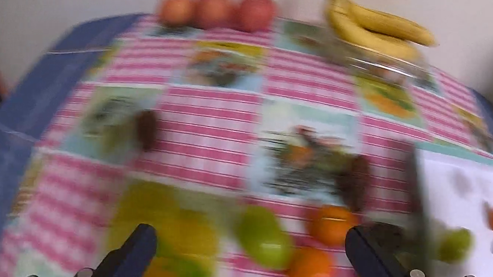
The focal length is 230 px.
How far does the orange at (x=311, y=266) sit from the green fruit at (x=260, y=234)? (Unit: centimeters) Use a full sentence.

The distance of the green fruit at (x=260, y=234) from the orange at (x=311, y=266) is about 4.5cm.

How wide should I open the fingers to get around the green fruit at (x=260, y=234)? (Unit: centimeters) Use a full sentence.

The real width of the green fruit at (x=260, y=234) is roughly 3.1cm.

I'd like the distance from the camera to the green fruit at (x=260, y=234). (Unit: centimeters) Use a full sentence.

Seen from the camera, the green fruit at (x=260, y=234) lies at a depth of 15.5cm.

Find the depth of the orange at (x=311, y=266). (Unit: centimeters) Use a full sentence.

From the lens, the orange at (x=311, y=266) is about 14.5cm away.

